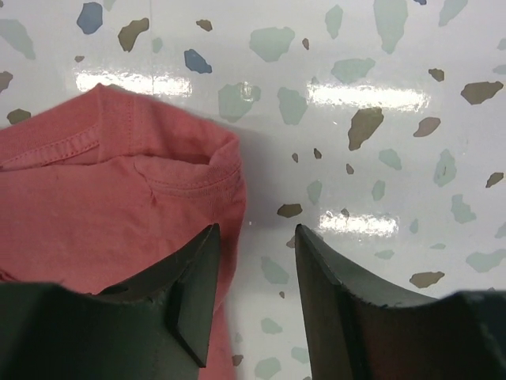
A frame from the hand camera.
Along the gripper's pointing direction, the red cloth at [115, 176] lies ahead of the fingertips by 3.0 cm.
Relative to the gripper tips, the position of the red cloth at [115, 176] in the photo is higher.
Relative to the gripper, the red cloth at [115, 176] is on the left.
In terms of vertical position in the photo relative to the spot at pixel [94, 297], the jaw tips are further up.
